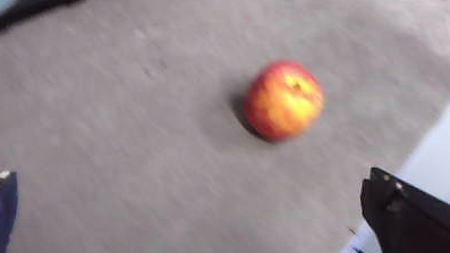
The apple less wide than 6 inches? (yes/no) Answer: Yes
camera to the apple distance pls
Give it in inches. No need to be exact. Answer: Its depth is about 19 inches.
